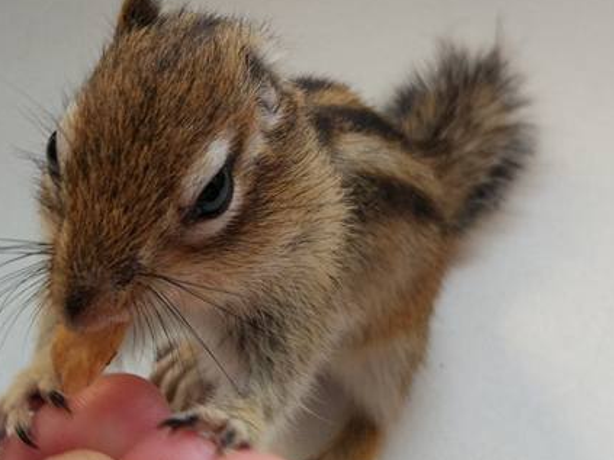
- What depth does the camera see the chipmunk at pixel (262,227) at?
- 25.3 cm
- distance camera the spot at (460,154)
- 30.7 cm
- So how far away from us is the spot at (561,298) in this picture?
- 29.9 cm
- Depth to the spot at (597,305), please.
- 29.7 cm
- Any idea how far the spot at (460,154) is from the chipmunk at pixel (262,227)?
- 6.5 cm
- Q: distance between the spot at (568,362) and the spot at (561,298)?
- 1.2 cm
- From the camera, how far is the spot at (568,362)?
- 29.0 cm
